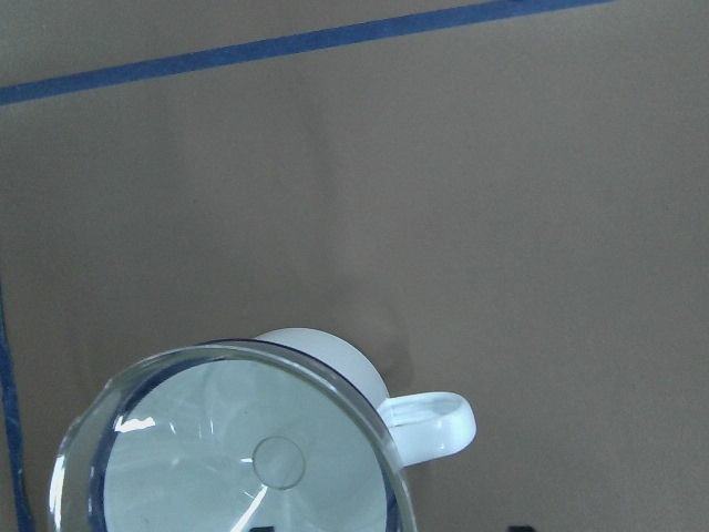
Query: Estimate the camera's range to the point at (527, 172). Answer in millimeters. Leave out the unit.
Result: 260
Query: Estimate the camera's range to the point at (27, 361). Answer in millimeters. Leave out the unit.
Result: 288
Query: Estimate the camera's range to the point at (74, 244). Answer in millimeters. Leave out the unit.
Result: 285
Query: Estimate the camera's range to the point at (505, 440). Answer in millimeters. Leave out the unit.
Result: 262
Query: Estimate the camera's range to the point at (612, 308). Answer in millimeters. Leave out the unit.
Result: 256
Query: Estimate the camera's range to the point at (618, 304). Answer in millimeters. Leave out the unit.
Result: 256
